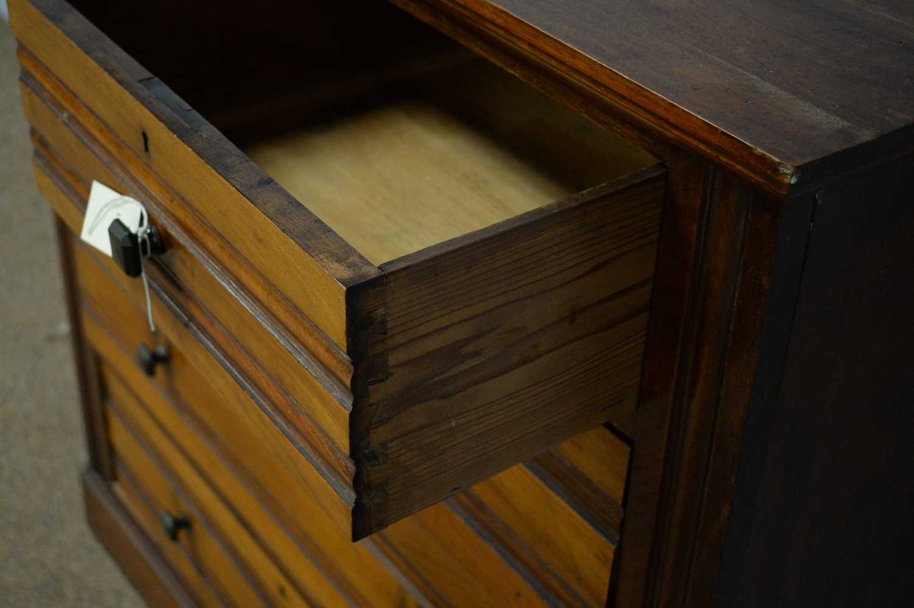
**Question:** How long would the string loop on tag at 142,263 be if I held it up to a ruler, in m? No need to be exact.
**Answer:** It's 0.1 meters long.

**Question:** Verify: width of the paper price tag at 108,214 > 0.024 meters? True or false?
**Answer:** True

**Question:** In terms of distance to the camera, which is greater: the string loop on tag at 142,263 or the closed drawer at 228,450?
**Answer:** The closed drawer sits farther back.

